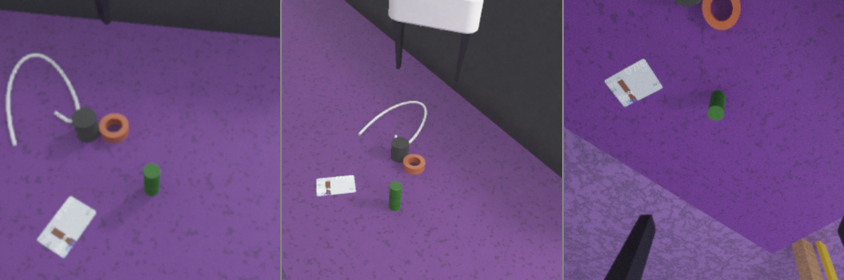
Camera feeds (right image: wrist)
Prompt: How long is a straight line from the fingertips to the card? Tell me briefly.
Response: Looks like 364 millimeters.

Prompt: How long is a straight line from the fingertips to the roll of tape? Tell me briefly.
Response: Looks like 309 millimeters.

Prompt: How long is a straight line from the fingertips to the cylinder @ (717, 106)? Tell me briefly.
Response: Looks like 254 millimeters.

